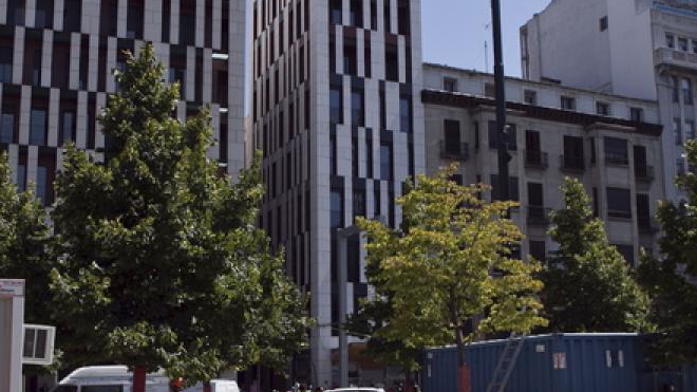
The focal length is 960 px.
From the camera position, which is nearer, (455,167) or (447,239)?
(447,239)

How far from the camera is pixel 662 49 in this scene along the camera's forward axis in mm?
63447

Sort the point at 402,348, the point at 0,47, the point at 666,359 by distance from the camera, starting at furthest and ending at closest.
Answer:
the point at 0,47 > the point at 402,348 > the point at 666,359

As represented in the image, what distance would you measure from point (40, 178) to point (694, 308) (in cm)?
3494

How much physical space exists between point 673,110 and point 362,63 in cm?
2176

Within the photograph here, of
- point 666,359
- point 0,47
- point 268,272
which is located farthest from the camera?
point 0,47

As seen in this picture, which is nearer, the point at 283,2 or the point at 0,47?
the point at 0,47

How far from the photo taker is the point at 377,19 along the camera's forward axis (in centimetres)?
5927

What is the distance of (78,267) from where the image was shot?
50.4 ft

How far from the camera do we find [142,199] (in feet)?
51.3

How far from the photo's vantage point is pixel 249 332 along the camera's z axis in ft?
61.0

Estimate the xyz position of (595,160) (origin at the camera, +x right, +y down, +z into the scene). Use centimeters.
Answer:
(1563, -229, 6125)

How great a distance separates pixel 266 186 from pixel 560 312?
30.2 meters

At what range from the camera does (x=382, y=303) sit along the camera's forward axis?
38784 millimetres

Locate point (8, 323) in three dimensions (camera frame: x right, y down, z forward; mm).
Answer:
(-3333, 1254, 9273)

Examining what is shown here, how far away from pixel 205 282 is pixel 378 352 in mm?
22212

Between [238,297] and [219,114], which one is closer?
[238,297]

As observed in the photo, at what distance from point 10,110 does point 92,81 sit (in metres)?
4.65

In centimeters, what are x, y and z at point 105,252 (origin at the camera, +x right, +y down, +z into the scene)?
(-381, 88, 1483)

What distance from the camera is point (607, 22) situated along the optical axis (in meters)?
67.1

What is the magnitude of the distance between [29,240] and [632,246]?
160ft

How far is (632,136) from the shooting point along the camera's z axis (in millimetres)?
62331

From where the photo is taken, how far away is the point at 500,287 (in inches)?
902
